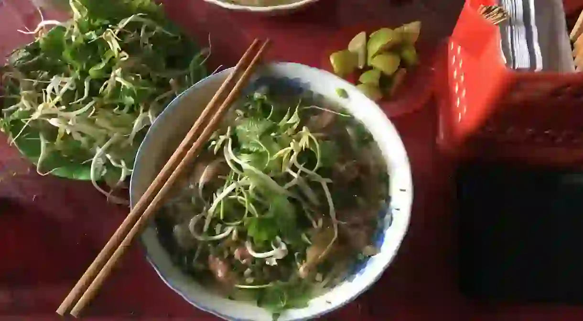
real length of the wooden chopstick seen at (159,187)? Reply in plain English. 9.3 inches end to end.
